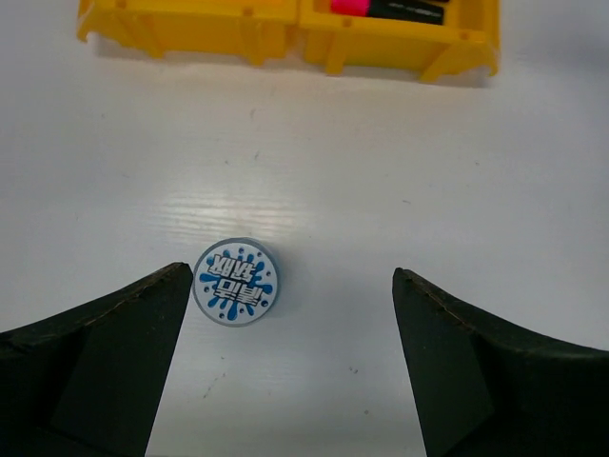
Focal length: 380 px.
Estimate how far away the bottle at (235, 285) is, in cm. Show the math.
Real size ≈ 6.1 cm
Opposite edges: (235, 239), (235, 326)
Size in pixels = 326 − 239 = 87 px
Depth = focal length × real size / size in pixels = 380 × 6.1 / 87 = 26.6 cm
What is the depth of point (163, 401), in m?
0.326
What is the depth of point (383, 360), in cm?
34.0
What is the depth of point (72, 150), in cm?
32.8
